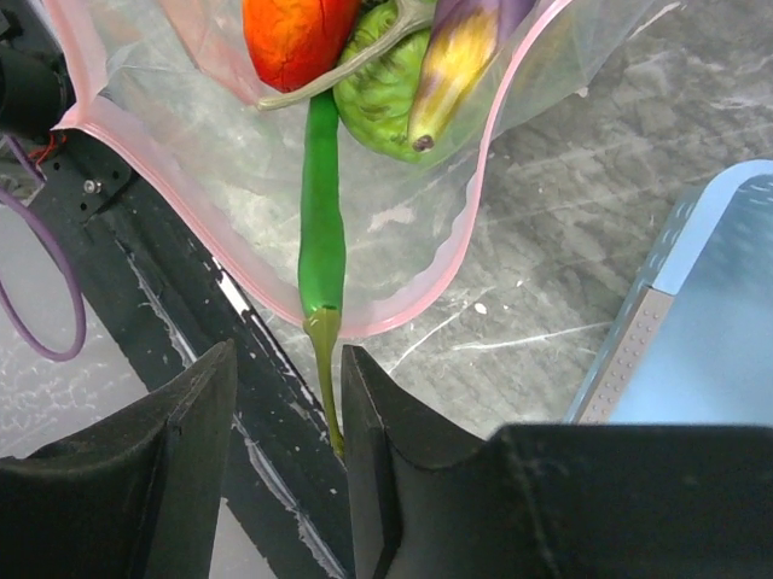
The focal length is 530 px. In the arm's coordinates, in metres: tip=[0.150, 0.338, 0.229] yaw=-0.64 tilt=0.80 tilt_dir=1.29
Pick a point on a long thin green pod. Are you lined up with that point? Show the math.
Long thin green pod: at (324, 246)
Spot straight below the gripper: (412, 275)
Gap right in the picture ≈ -0.001 m
Gap up in the picture ≈ 0.029 m
Picture right, in the arm's axes = (cos(yaw), sin(yaw)) = (cos(-0.64), sin(-0.64)) = (0.802, -0.597)
Picture up, in the arm's axes = (-sin(yaw), cos(yaw)) = (0.597, 0.802)
Move = gap right · picture right + gap up · picture up = -0.001 · (0.802, -0.597) + 0.029 · (0.597, 0.802) = (0.017, 0.024) m
New position = tip + move = (0.150, 0.338) + (0.017, 0.024) = (0.167, 0.362) m
Length of the move = √(0.017² + 0.024²) = 0.029 m
Lined up (within 0.02 m)? 0.029 ≥ 0.02, so no
